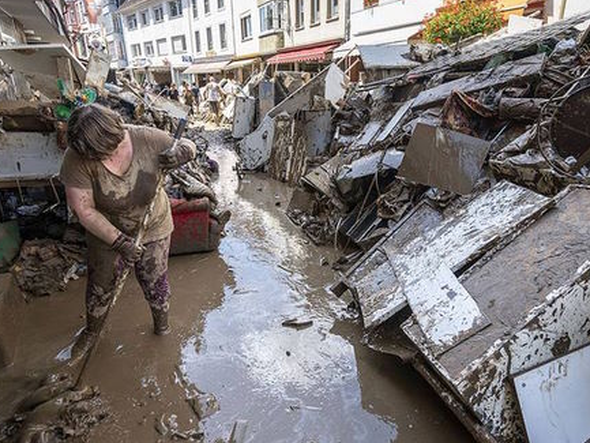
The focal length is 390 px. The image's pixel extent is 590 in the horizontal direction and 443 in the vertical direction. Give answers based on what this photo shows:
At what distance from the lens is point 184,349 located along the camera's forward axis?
3139 millimetres

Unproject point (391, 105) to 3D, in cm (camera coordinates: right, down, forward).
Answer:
(170, -201, 661)

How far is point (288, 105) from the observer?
8489mm

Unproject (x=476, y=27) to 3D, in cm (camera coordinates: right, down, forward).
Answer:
(378, -402, 770)

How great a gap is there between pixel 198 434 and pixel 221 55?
26454 millimetres

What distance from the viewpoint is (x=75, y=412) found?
8.05ft

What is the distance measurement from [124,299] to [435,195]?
121 inches

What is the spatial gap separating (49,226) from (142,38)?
37363mm

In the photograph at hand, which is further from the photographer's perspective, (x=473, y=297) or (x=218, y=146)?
(x=218, y=146)

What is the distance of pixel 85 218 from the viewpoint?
8.61 feet

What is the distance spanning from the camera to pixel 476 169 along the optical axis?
3.46 meters

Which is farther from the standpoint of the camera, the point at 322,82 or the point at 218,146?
the point at 218,146

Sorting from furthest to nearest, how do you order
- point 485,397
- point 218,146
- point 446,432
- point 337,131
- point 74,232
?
point 218,146 → point 337,131 → point 74,232 → point 446,432 → point 485,397

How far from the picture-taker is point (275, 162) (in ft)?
27.5

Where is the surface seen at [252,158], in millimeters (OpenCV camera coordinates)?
(-905, -1424, 8996)

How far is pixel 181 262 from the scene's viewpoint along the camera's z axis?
4.64m

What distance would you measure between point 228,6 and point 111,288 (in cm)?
2441

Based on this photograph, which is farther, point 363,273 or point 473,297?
point 363,273

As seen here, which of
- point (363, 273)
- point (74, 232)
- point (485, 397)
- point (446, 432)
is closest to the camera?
point (485, 397)

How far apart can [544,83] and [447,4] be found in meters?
7.22

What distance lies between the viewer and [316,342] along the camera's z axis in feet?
10.3

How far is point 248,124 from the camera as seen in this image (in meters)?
11.2

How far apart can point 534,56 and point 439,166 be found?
2737mm
